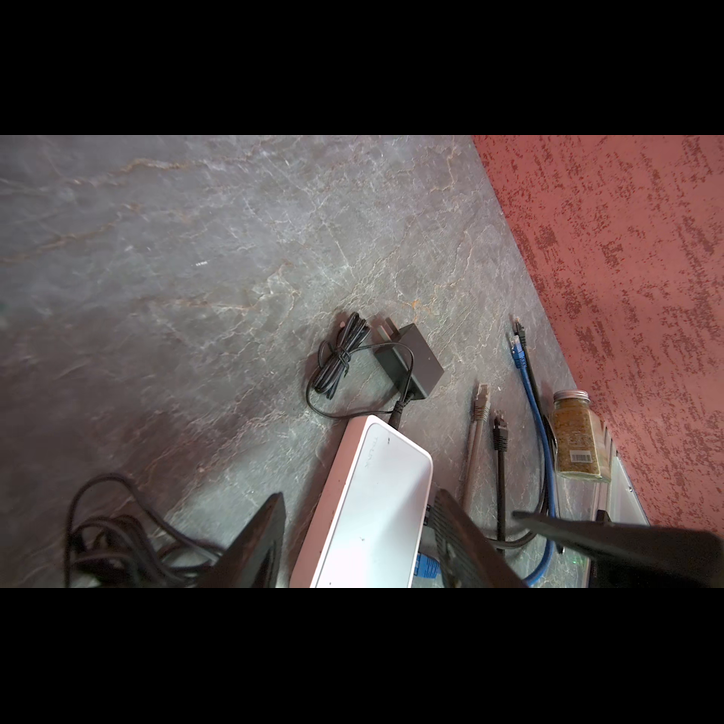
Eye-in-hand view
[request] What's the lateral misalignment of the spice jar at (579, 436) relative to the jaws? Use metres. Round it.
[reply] right: 0.30
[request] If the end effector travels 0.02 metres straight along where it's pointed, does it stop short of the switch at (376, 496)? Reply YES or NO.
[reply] YES
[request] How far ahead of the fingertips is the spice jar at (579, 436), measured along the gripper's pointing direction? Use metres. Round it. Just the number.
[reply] 0.20
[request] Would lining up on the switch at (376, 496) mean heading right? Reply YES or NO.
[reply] YES
